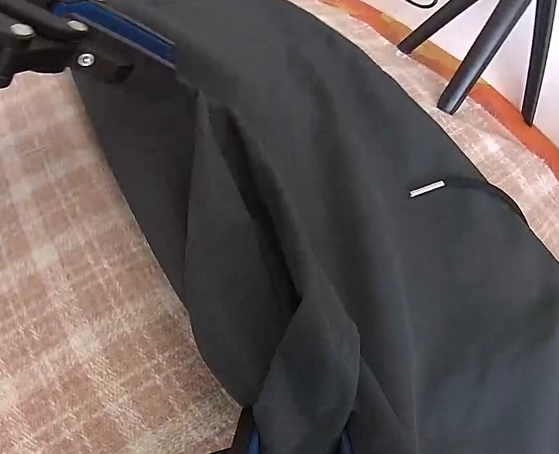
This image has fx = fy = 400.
What's the camera's distance to the spot at (66, 97)? Round it. Say it as you would aloud.
Twenty-two centimetres

What's the camera's distance to the spot at (99, 215)? Round it. Say it as you would aloud.
Sixteen centimetres

What's the camera's distance to the spot at (512, 396)? Round it. Say it as you would aloud.
Thirteen centimetres

What's the camera's distance to the spot at (312, 69)? Round it. Say it as you would aloud.
Twenty-five centimetres

What's the camera's distance to the spot at (20, 204)? Round it. Say it as you would aloud.
Sixteen centimetres

